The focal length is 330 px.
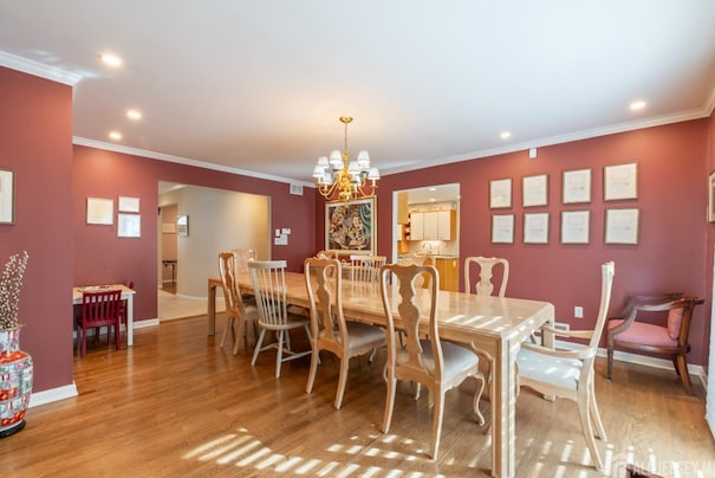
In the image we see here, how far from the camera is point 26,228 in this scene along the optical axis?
2276 millimetres

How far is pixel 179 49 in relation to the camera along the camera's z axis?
81.7 inches

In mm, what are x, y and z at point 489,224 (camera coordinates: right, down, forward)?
(1774, -199, 4348)

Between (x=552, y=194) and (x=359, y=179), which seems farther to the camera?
(x=552, y=194)

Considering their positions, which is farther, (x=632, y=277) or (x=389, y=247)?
(x=389, y=247)

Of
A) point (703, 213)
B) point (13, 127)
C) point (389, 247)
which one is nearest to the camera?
point (13, 127)

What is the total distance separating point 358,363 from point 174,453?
177 cm

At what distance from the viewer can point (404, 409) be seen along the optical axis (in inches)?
92.3

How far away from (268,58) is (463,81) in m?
1.44

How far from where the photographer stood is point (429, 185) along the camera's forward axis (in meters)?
5.02

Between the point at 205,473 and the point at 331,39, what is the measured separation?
2.51 meters

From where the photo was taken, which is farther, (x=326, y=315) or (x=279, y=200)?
(x=279, y=200)

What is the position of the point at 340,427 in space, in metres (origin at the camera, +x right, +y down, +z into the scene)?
(-0.11, 1.22, 2.11)

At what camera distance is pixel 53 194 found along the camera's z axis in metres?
2.39

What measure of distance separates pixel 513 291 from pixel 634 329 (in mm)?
1332

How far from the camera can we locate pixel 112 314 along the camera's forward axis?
11.7 ft

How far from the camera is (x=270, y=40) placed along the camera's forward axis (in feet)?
6.52

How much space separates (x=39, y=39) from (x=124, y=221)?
279cm

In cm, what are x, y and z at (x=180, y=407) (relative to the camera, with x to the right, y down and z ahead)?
(-127, 121, 235)

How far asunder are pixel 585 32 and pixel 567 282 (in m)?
2.74

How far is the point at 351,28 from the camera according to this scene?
187 centimetres

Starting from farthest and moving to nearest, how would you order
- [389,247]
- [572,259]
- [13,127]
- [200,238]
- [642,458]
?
[200,238] → [389,247] → [572,259] → [13,127] → [642,458]

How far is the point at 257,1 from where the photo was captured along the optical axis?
5.45ft
